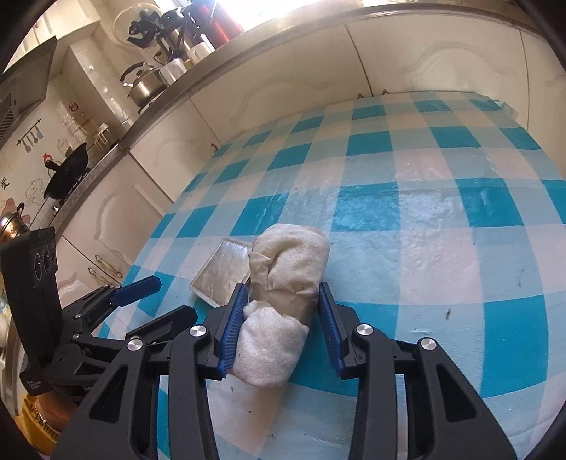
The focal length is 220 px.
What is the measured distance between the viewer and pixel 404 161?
0.186 m

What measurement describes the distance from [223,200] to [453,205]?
270 mm

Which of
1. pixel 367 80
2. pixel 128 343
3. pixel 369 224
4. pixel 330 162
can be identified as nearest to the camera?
pixel 128 343

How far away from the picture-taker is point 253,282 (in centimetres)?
11.8

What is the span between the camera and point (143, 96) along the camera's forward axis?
65.1 centimetres

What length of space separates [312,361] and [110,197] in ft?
2.748

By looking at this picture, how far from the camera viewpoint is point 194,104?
0.451 metres

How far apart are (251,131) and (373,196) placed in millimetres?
401

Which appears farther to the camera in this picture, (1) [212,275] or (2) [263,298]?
(1) [212,275]

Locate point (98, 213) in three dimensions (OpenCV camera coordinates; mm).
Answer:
(-656, -73, 556)

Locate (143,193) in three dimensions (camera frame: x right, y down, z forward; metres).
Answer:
(-0.559, -0.165, 0.725)

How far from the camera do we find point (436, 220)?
13.2 centimetres

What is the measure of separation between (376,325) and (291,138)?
1.018 ft

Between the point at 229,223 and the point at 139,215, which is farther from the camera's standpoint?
the point at 139,215

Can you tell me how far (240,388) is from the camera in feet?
0.375

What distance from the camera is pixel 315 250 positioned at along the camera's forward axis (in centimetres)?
12.1

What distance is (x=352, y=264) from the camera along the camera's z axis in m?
0.144
